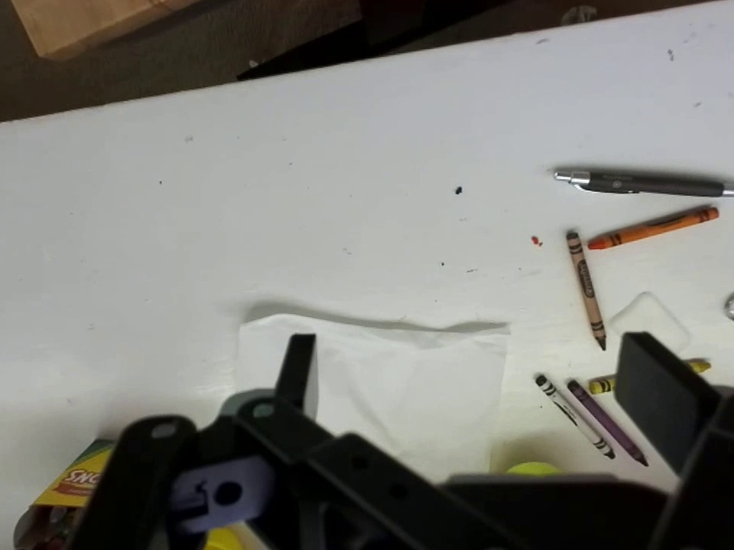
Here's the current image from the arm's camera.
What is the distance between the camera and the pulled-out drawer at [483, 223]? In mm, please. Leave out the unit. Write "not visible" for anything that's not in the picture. not visible
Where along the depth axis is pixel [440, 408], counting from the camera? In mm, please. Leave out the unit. 435
